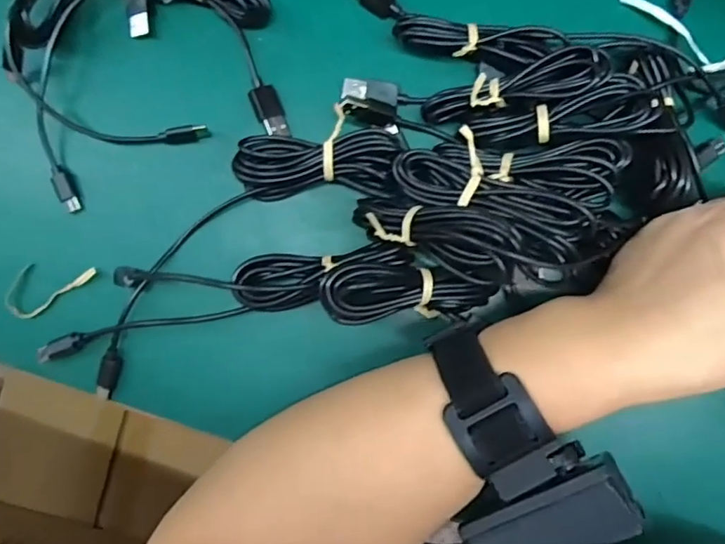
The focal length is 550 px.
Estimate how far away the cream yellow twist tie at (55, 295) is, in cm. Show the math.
Endpoints: (18, 319), (94, 267)
Actual span ≈ 5.0 cm
Apparent span = sqrt((94 - 18)^2 + (319 - 267)^2) = 92 px
Depth = focal length * actual span / apparent span = 550 * 5.0 / 92 = 29.9 cm
